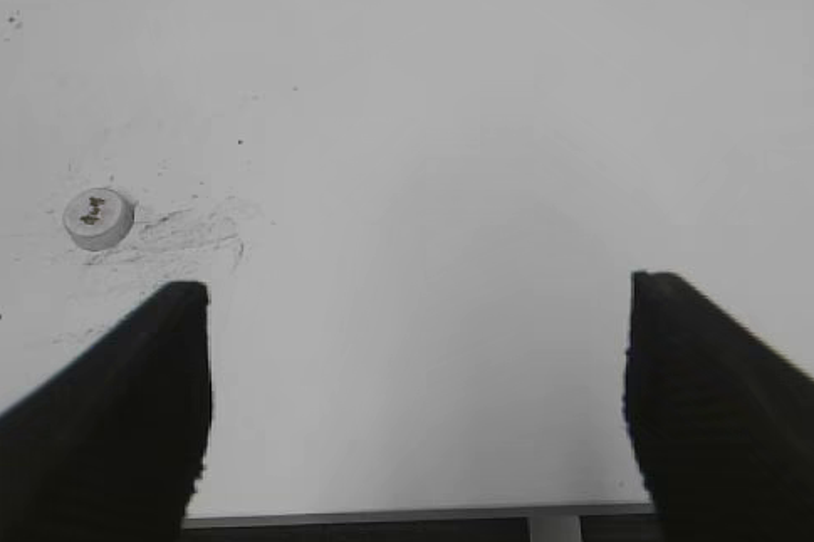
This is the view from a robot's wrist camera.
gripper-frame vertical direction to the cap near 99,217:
down
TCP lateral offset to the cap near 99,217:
left 15 centimeters
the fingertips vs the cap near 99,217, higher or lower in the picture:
lower
